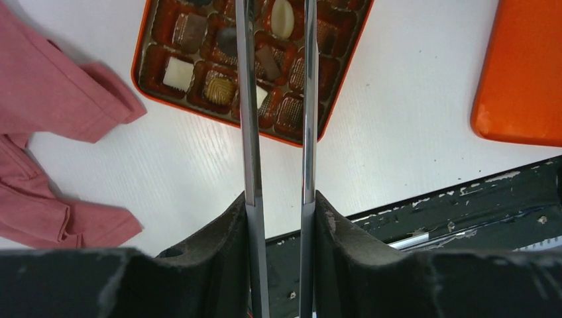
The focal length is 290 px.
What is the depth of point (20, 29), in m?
0.262
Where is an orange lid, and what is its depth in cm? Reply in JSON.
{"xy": [517, 102], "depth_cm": 34.3}
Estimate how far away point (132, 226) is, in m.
0.336
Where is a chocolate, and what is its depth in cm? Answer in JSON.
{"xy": [264, 55], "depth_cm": 28.9}
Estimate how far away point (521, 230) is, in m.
0.385
